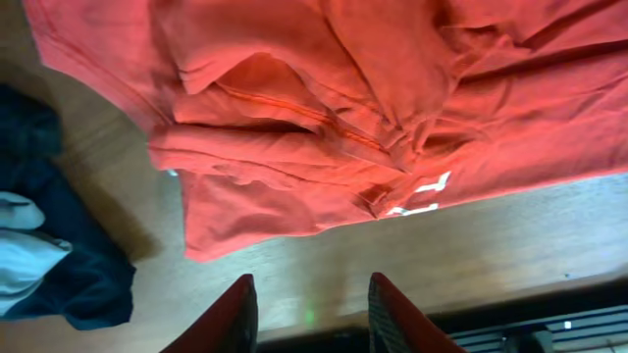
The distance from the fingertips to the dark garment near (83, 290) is 287mm.
